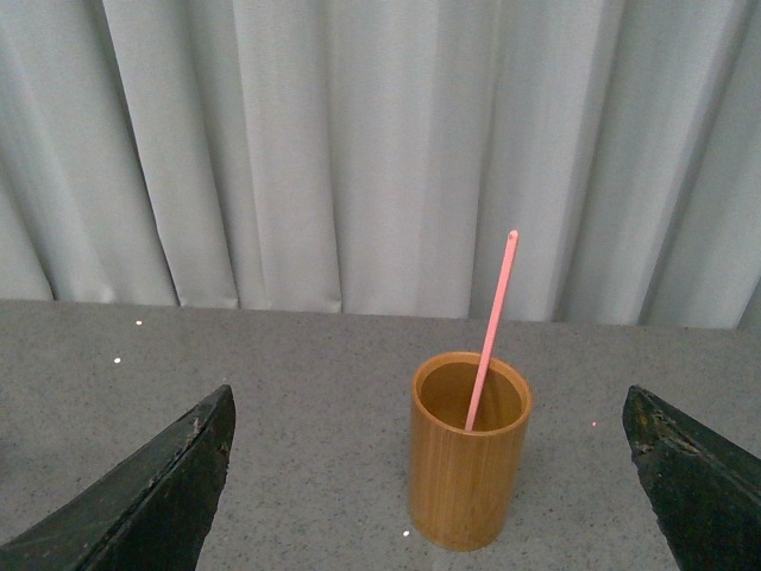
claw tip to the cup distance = 23.6 cm
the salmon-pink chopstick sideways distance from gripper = 8.5 cm right
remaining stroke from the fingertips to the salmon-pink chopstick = 23.3 cm
